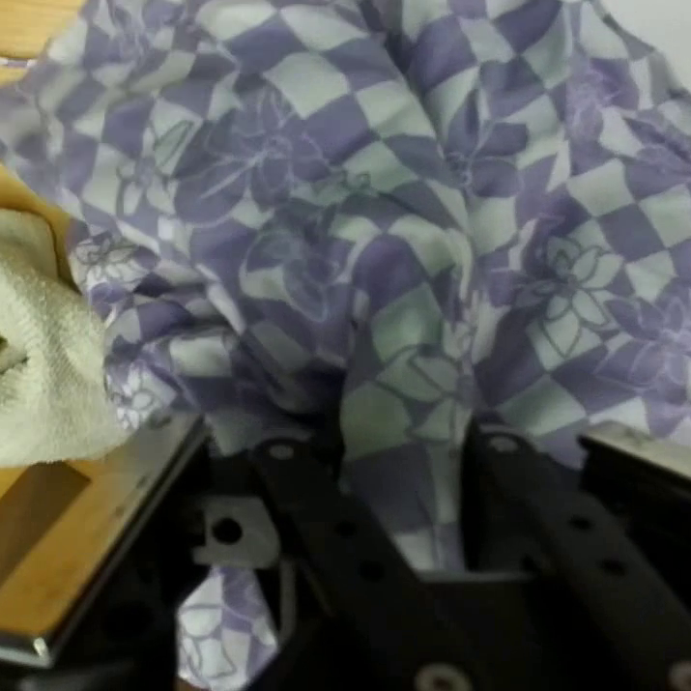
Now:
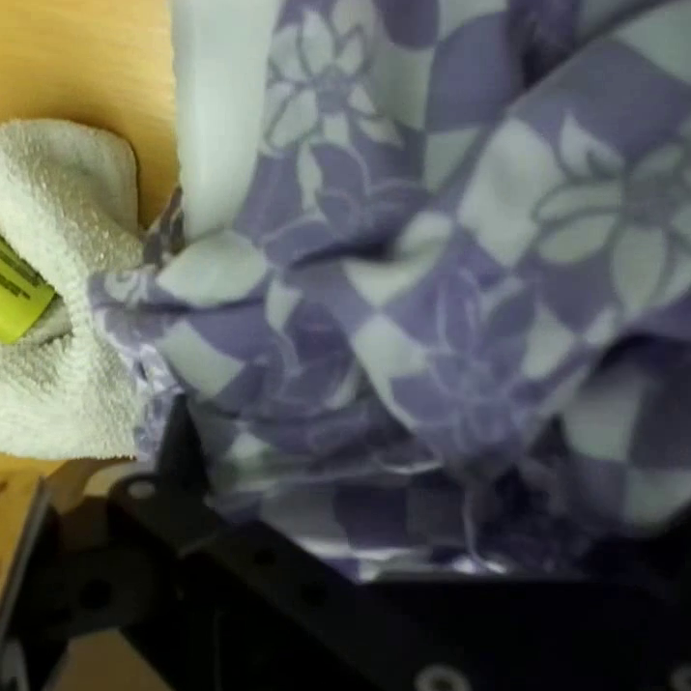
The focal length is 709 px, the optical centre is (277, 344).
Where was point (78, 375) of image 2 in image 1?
[35, 387]
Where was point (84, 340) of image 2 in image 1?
[36, 359]
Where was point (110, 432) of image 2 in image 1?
[59, 433]
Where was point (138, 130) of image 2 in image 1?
[51, 209]
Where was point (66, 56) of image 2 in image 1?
out of view
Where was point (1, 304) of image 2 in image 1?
out of view
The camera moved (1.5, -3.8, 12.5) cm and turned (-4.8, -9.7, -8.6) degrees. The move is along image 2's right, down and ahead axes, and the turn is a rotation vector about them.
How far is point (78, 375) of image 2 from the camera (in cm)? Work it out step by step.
Match in image 1: (35, 387)
Lens distortion: small
Without the rotation = (35, 387) rotated by (4.8, 9.7, 8.6) degrees = (163, 301)
Parallax in x = 163 − 78 = 85 px
Pixels from centre = 163 − 277 = -114 px
Depth = (focal length × move right − pixels from centre × move ahead) ÷ parallax = (709 × 1.5 − (-114) × 12.5) ÷ 85 = (1063.5 − (-1425)) ÷ 85 = 2488.5 ÷ 85 = 29.3 cm
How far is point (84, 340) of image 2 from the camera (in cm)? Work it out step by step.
Match in image 1: (36, 359)
Lens distortion: small
Without the rotation = (36, 359) rotated by (4.8, 9.7, 8.6) degrees = (168, 274)
Parallax in x = 168 − 84 = 84 px
Pixels from centre = 168 − 277 = -109 px
Depth = (focal length × move right − pixels from centre × move ahead) ÷ parallax = (709 × 1.5 − (-109) × 12.5) ÷ 84 = (1063.5 − (-1362.5)) ÷ 84 = 2426 ÷ 84 = 28.9 cm
